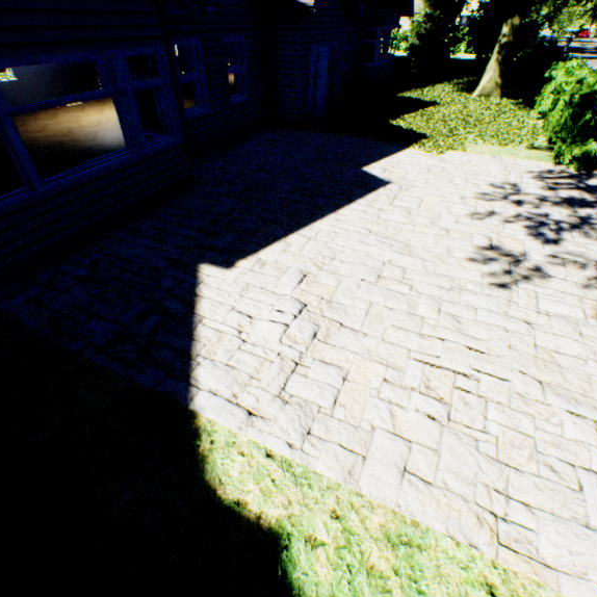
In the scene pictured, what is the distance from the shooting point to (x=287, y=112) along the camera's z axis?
37.8ft

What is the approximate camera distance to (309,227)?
6119 millimetres

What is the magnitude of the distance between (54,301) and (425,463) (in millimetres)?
4870

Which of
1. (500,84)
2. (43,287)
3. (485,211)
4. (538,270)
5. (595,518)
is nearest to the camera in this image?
(595,518)

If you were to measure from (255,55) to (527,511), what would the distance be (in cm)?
1223

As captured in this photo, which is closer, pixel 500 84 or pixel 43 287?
pixel 43 287

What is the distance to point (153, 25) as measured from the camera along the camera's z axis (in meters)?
5.61

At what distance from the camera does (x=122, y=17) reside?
5.10 metres

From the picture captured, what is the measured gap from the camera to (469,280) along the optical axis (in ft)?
16.3

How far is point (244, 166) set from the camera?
8485mm

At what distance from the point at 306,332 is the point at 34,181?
4436mm

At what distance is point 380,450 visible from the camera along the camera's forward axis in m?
3.02

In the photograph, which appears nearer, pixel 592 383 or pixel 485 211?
pixel 592 383

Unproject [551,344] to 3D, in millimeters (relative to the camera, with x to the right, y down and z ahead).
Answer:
(3020, 548, 4026)

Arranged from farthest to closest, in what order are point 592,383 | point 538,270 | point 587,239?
point 587,239, point 538,270, point 592,383

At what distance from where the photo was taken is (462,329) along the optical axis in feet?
13.8

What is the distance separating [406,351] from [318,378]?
1.11 meters

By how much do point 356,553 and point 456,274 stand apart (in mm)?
3963

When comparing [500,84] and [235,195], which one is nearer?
[235,195]

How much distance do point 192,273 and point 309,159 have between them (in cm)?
556

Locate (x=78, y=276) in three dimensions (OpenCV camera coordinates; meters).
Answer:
(-3.27, -0.34, 4.89)

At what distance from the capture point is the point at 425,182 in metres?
7.84

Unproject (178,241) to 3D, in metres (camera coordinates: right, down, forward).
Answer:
(-2.06, -0.98, 5.66)
